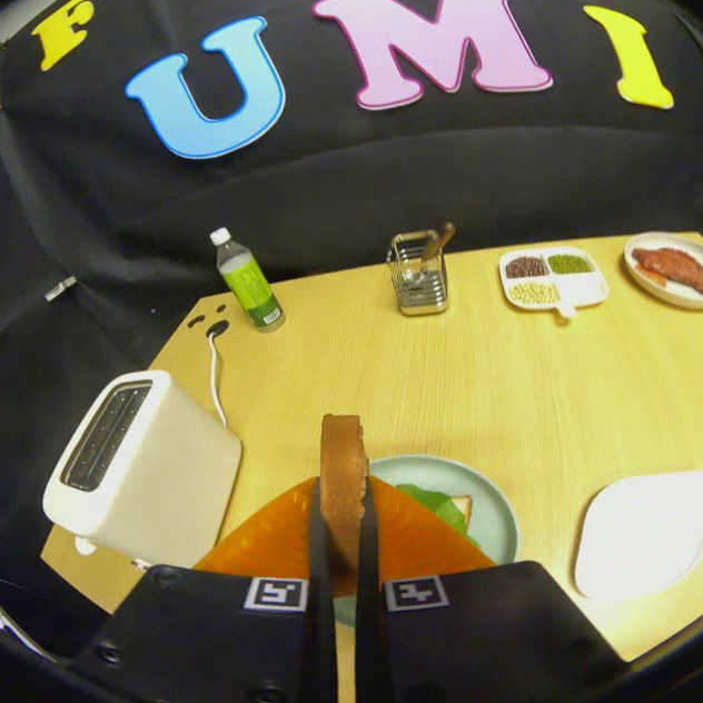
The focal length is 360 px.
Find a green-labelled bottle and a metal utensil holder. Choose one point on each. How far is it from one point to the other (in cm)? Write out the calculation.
Green-labelled bottle: at (250, 280), depth ≈ 59.8 cm
Metal utensil holder: at (417, 270), depth ≈ 50.4 cm
Difference in the image plane ≈ 26.4 cm
Depth difference = 59.8 - 50.4 = 9.4 cm
Total distance = √(difference in the image plane² + depth difference²) = √(26.4² + 9.4²) = 28.0 cm
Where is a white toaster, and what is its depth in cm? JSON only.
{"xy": [142, 471], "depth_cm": 25.9}
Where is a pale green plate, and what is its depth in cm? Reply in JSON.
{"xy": [493, 498], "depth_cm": 28.2}
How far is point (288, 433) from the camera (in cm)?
43.5
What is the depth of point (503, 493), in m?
0.276
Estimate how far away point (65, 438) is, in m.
0.798
